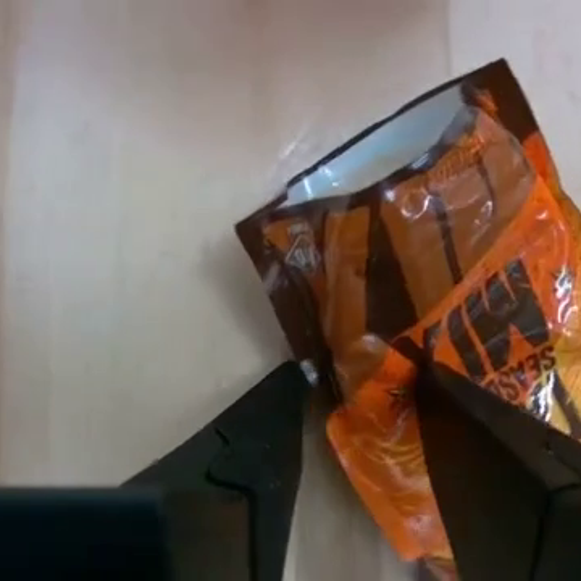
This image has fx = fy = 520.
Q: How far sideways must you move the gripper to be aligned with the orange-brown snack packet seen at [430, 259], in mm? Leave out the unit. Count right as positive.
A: 11
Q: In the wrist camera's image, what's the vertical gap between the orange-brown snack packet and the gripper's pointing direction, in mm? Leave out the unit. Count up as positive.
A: 28
